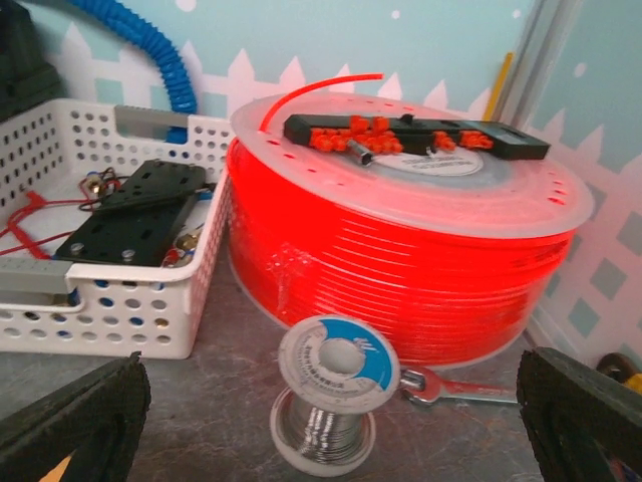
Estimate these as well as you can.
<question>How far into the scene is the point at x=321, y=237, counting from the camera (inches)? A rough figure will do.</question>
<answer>10 in.</answer>
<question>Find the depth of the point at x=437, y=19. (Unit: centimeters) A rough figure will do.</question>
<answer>Roughly 44 cm from the viewpoint.</answer>
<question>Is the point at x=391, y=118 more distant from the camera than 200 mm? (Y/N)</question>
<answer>Y</answer>
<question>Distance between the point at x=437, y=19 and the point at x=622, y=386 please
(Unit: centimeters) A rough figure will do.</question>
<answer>~47 cm</answer>
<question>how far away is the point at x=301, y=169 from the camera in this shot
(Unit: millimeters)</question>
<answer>Somewhere near 253 mm.</answer>
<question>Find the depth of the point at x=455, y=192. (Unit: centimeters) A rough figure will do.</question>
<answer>Roughly 27 cm.</answer>
